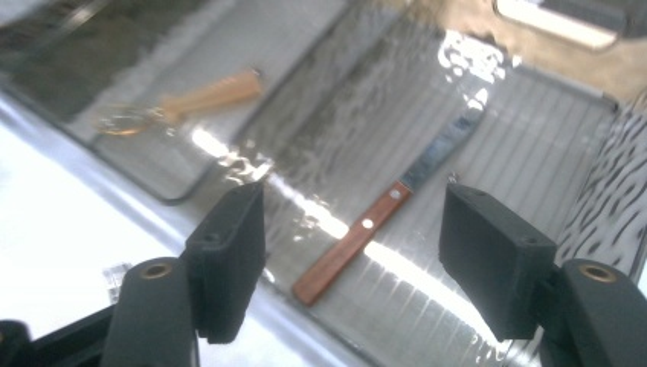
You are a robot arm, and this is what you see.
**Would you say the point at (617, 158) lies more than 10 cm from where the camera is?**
Yes.

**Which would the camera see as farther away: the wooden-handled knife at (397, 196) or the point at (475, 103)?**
point at (475, 103)

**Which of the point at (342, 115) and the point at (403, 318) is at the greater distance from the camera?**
point at (342, 115)

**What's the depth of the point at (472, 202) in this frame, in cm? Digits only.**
8.6

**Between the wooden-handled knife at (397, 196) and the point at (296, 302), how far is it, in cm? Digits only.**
9.3

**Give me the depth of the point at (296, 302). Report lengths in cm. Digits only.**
20.5

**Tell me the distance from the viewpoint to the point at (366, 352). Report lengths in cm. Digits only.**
19.1

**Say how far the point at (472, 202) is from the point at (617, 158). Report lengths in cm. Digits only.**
18.5

